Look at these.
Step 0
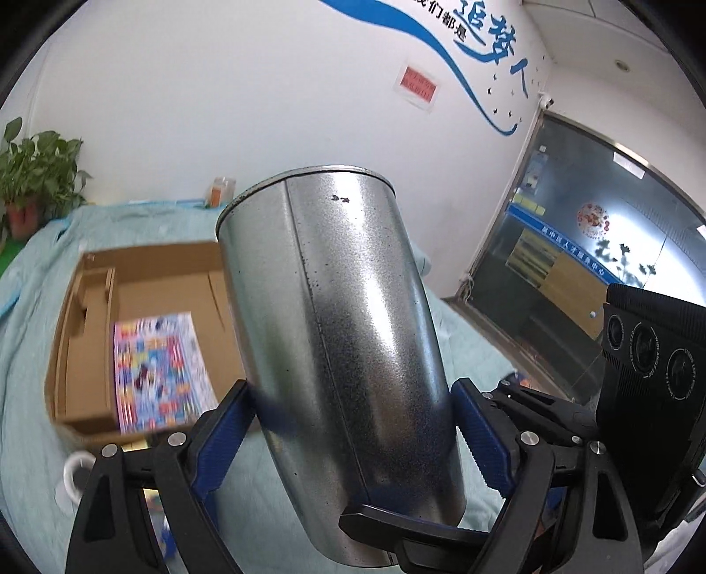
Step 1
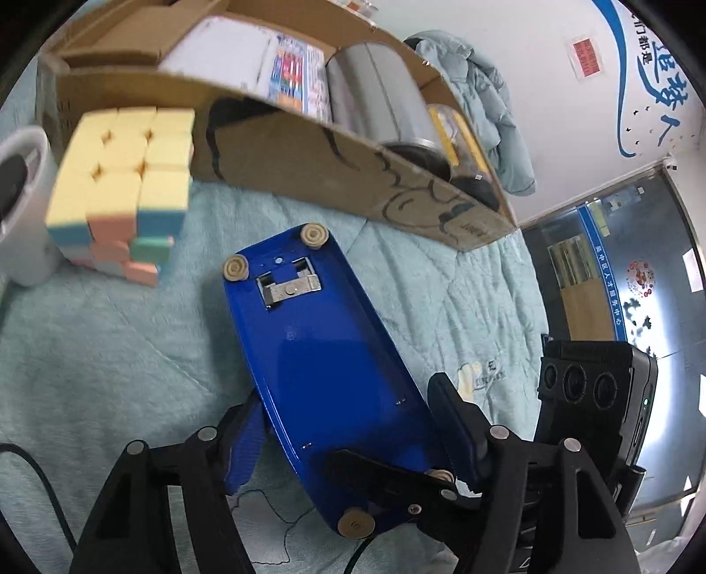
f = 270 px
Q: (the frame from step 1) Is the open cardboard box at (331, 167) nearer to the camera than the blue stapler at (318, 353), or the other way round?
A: It's the blue stapler.
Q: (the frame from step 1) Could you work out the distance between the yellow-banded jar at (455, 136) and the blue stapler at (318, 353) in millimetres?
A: Looks like 224 mm.
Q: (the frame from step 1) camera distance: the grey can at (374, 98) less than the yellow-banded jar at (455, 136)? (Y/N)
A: Y.
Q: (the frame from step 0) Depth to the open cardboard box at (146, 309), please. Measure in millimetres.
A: 366 mm, roughly.
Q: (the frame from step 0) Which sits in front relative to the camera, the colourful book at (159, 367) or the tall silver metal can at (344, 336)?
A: The tall silver metal can, by the look of it.
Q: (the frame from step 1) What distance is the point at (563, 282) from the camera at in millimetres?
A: The depth is 1889 mm.
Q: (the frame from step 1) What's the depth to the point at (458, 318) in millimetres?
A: The camera is 263 mm from the point at (458, 318).
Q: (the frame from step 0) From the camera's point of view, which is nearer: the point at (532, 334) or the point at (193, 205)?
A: It looks like the point at (193, 205) is nearer.
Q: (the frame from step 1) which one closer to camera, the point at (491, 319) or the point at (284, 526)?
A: The point at (284, 526) is closer to the camera.
